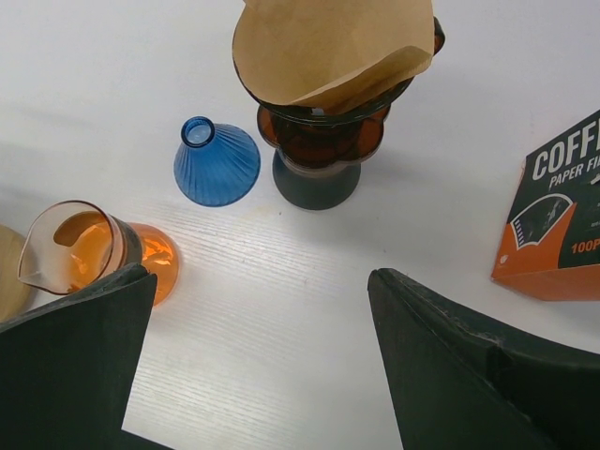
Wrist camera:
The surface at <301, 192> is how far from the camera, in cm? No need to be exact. The photo places the surface at <301, 192> at a depth of 39 centimetres.
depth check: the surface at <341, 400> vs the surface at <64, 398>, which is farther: For the surface at <341, 400> versus the surface at <64, 398>, the deeper object is the surface at <341, 400>.
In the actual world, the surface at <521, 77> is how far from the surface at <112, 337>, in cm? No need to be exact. Measured in 3D, the distance from the surface at <521, 77> to the surface at <112, 337> is 48 centimetres.
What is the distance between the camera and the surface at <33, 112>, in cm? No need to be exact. The surface at <33, 112> appears at a camera distance of 46 centimetres.
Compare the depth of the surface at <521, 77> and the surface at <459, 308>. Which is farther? Ranking the surface at <521, 77> and the surface at <459, 308> by depth, the farther comes out as the surface at <521, 77>.
